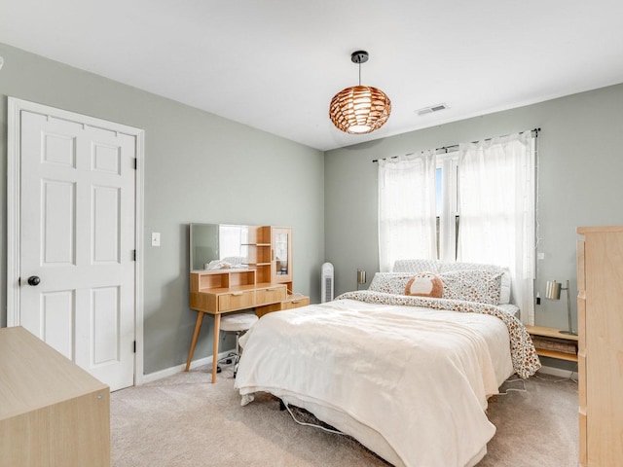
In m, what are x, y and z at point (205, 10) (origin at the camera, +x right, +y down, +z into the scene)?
(-0.63, -1.34, 2.10)

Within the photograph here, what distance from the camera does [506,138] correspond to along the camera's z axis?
11.8 feet

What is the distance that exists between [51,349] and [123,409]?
5.19ft

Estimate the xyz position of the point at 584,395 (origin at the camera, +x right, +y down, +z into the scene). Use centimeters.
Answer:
(102, 61, 131)

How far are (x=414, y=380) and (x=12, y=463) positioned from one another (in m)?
1.55

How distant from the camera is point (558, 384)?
305 centimetres

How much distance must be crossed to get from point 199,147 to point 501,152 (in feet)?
10.3

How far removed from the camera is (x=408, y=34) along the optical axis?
91.8 inches

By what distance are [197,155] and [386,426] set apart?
2996 mm

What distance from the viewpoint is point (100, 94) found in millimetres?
2906

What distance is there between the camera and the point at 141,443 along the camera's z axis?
2.15 m

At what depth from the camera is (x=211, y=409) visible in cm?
258

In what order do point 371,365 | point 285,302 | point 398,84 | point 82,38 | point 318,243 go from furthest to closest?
point 318,243
point 285,302
point 398,84
point 82,38
point 371,365

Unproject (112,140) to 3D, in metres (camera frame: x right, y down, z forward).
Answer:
(-1.69, -0.79, 2.97)

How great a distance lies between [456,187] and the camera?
4004 mm

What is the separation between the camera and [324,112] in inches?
147

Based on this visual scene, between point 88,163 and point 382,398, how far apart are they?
2.77 m

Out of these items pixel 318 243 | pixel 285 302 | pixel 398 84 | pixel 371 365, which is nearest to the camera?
pixel 371 365

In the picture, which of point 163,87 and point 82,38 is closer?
point 82,38

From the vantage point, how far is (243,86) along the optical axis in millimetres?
3117

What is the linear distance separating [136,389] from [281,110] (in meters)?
2.96

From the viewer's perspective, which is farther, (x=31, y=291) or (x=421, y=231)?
(x=421, y=231)

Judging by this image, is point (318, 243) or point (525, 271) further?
point (318, 243)
